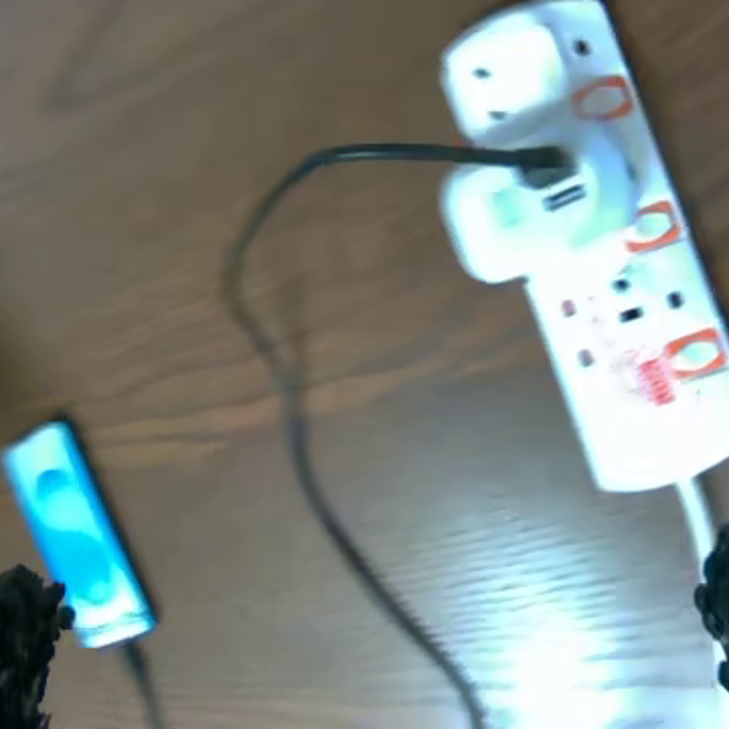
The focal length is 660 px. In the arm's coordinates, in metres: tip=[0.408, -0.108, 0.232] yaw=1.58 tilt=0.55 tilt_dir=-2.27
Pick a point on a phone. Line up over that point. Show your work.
Phone: at (47, 472)
Spot straight below the gripper: (567, 401)
Gap right in the image ≈ -0.346 m
Gap up in the image ≈ -0.073 m
Image right, in the arm's axes = (cos(yaw), sin(yaw)) = (cos(1.58), sin(1.58)) = (-0.009, 1.000)
Image up, in the arm's axes = (-sin(yaw), cos(yaw)) = (-1.000, -0.009)
Move = gap right * image right + gap up * image up = -0.346 * (-0.009, 1.000) + (-0.073) * (-1.000, -0.009) = (0.076, -0.345) m
New position = tip + move = (0.408, -0.108) + (0.076, -0.345) = (0.484, -0.453) m
Length of the move = sqrt(0.076^2 + (-0.345)^2) = 0.353 m
Lined up before the move (within 0.02 m)? 0.353 >= 0.02, so no
